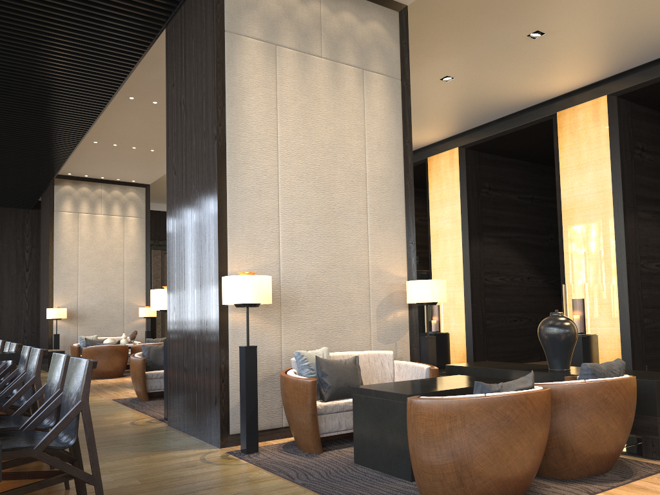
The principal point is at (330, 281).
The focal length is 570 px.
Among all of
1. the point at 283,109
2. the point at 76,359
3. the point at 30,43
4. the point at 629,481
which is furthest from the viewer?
the point at 30,43

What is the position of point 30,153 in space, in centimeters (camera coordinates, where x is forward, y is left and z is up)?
(986, 517, 220)

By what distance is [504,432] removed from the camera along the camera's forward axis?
279 cm

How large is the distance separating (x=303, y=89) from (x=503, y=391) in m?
3.37

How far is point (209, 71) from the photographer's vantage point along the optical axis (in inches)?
186

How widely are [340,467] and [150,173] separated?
9.98m

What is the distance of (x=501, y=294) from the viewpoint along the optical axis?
11099mm

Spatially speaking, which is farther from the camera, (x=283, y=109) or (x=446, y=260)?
(x=446, y=260)

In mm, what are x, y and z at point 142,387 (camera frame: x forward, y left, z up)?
(7119, 2336, -1327)

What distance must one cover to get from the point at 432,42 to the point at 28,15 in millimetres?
4503

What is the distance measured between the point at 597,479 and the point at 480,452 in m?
1.05

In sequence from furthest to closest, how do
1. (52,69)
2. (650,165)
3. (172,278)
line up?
(650,165)
(52,69)
(172,278)

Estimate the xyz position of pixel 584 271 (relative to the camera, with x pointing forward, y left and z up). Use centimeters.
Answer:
(868, -387, 15)

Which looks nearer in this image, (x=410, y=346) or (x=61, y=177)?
(x=410, y=346)

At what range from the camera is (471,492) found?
2862mm

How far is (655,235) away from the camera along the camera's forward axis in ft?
28.6

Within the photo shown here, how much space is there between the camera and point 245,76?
4799 millimetres

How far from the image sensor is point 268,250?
4.81 m

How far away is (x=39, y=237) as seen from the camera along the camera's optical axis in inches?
575

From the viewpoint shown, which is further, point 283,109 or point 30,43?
point 30,43

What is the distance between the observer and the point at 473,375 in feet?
16.8

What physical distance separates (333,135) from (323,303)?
5.10ft

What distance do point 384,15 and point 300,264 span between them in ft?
9.03
